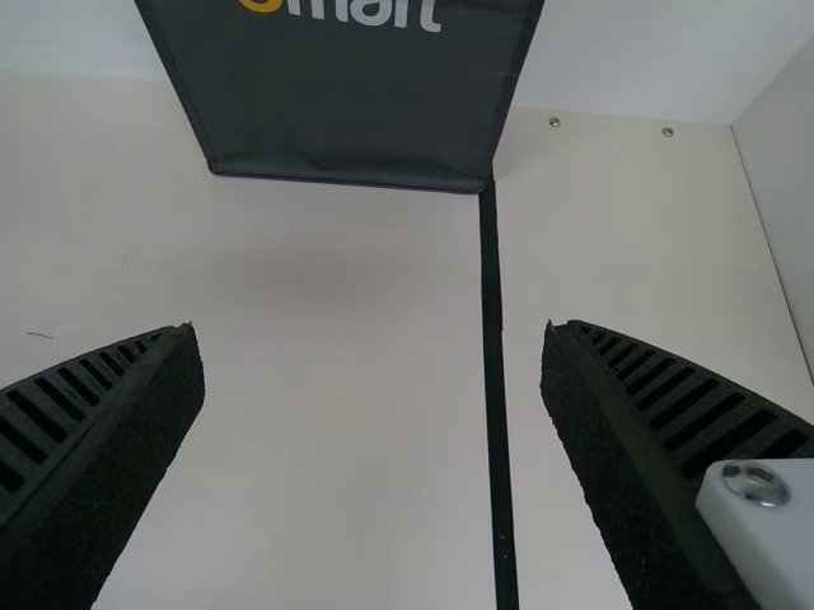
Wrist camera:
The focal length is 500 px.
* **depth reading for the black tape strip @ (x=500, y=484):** 41.8 centimetres.
